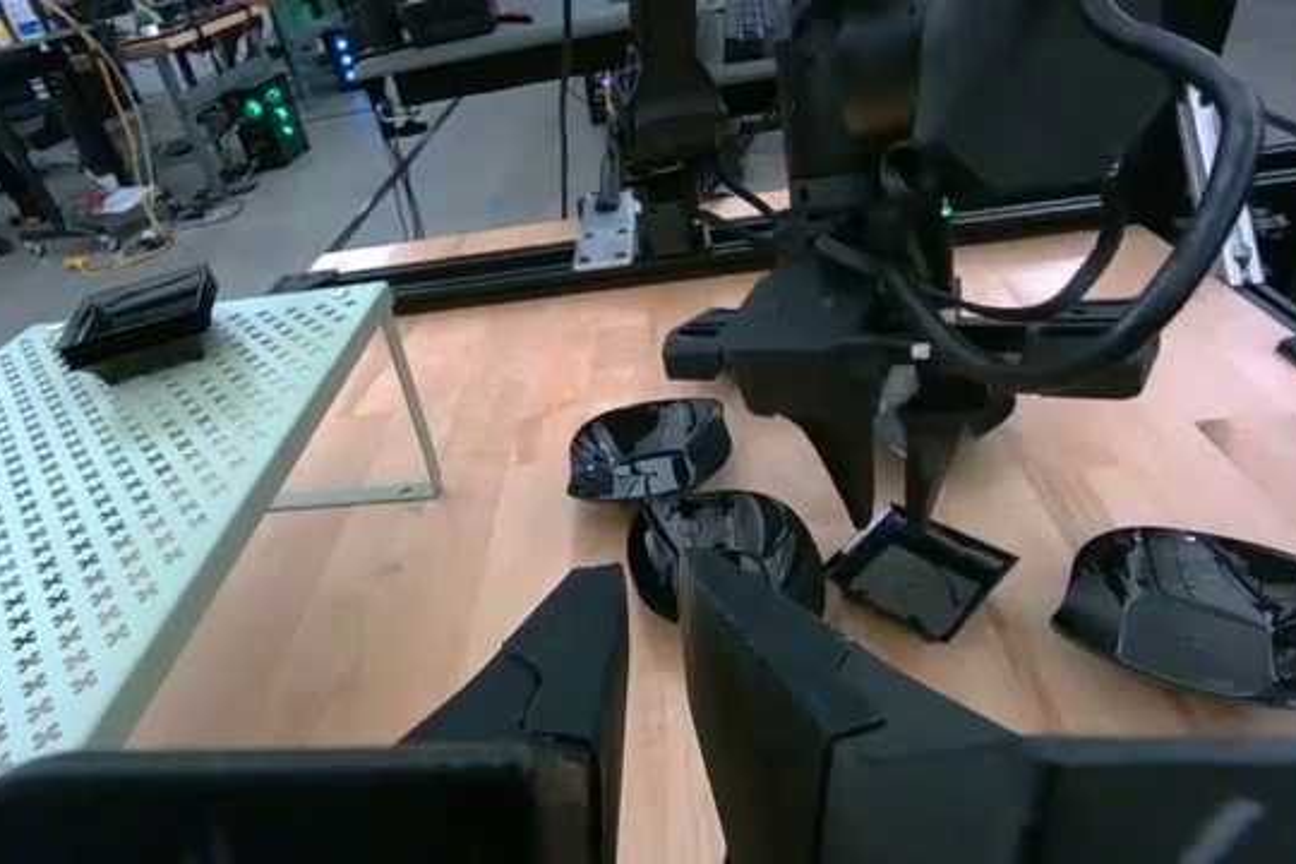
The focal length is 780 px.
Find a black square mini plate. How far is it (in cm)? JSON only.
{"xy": [915, 572], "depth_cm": 34.7}
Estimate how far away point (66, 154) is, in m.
4.211
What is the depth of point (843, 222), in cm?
27.6
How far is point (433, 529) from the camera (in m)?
0.446
